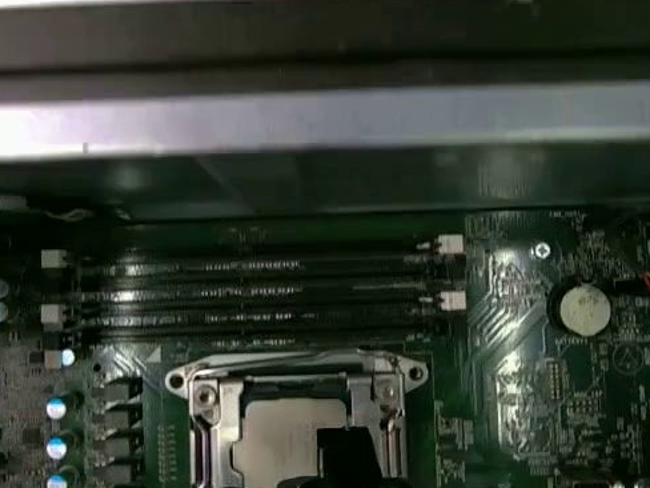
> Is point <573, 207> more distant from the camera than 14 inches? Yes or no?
no
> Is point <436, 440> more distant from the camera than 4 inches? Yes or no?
yes
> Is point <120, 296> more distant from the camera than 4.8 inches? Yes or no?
yes
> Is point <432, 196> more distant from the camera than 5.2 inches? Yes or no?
yes
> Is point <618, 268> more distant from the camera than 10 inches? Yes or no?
no
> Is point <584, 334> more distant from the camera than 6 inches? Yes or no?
yes
